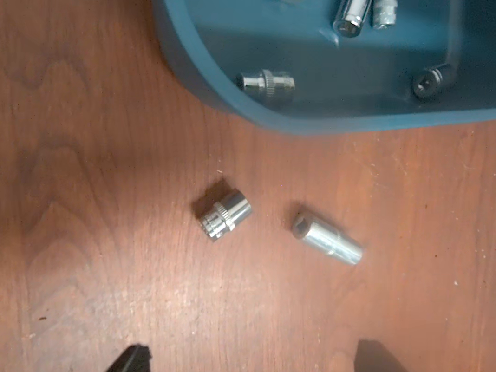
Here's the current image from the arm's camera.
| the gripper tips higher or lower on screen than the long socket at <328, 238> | lower |
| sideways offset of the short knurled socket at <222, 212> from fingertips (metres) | left 0.018 |
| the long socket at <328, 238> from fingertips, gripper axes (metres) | right 0.042 / down 0.030 / forward 0.088 |
